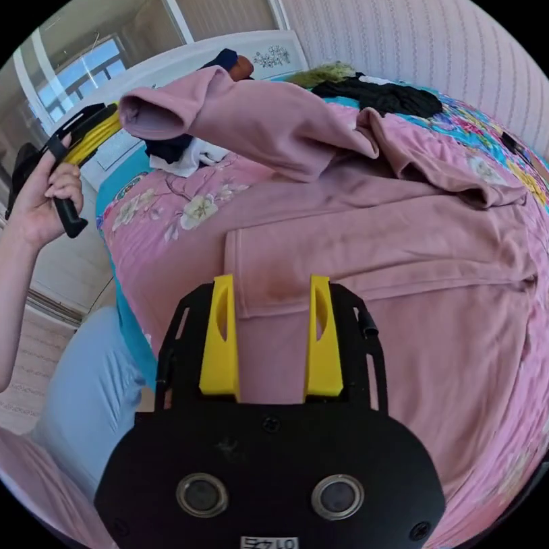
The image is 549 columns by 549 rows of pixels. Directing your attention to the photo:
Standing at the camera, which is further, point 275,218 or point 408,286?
point 275,218

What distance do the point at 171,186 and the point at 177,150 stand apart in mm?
88

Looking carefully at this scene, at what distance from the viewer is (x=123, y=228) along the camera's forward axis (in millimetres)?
378

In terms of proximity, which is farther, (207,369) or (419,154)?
(419,154)

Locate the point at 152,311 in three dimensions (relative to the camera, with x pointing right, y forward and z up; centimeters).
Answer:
(-18.2, 24.5, -5.5)

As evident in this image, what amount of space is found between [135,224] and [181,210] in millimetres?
146

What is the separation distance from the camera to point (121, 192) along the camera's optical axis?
1.797ft

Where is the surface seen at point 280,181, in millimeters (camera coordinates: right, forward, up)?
(10, 283, 149)

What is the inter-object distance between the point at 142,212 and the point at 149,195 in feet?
0.19

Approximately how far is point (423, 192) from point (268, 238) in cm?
24.9

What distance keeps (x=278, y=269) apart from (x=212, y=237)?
0.12 metres

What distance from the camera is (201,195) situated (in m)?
0.33

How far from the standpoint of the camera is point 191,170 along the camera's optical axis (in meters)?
0.39

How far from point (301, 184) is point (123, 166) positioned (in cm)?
97.7

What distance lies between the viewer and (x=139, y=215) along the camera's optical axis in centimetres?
37.5

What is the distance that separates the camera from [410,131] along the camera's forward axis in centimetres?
31.3

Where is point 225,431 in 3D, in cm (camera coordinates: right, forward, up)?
(-1.4, 4.1, -4.4)

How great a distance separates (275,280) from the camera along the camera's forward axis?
202mm

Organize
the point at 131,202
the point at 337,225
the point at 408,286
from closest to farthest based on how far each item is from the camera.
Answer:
the point at 408,286 < the point at 337,225 < the point at 131,202

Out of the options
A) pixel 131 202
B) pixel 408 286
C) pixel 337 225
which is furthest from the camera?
pixel 131 202

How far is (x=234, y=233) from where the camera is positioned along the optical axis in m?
0.25

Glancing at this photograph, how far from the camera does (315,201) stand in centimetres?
24.6

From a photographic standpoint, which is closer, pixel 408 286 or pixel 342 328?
pixel 342 328
